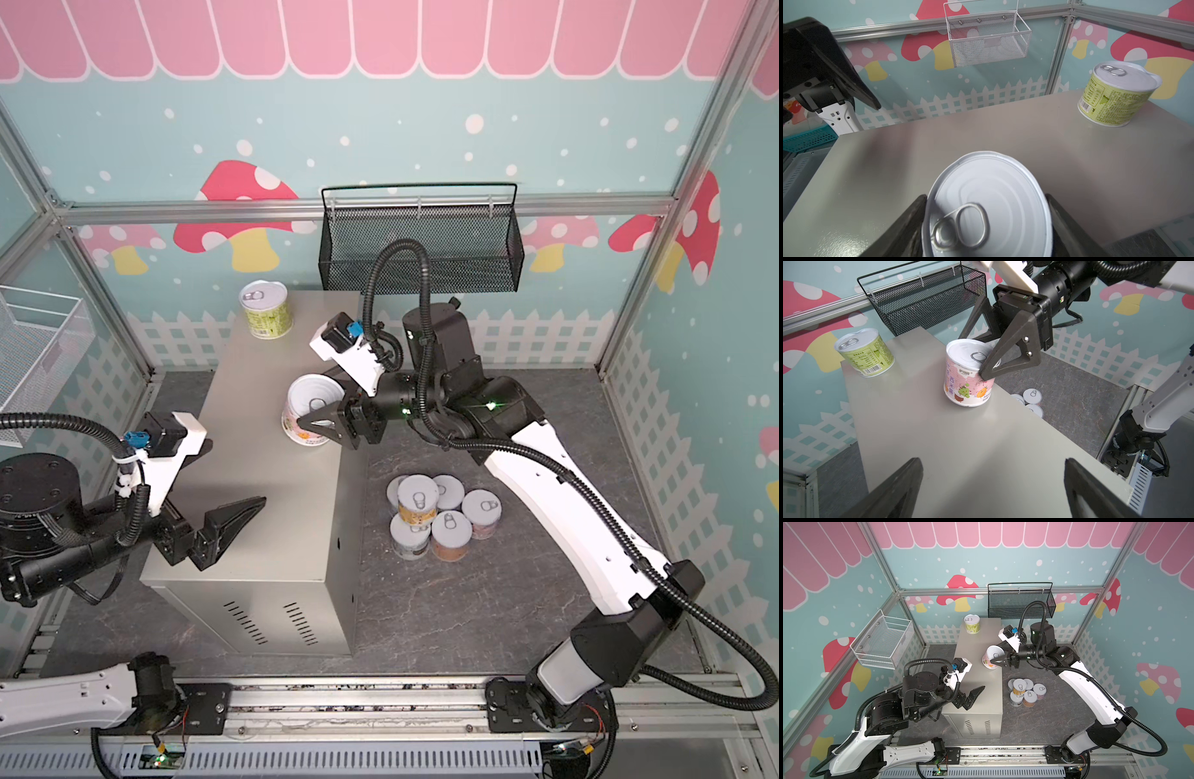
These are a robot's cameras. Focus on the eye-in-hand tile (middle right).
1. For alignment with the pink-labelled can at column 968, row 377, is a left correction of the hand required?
Yep.
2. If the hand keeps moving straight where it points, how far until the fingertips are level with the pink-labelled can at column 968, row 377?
4 in.
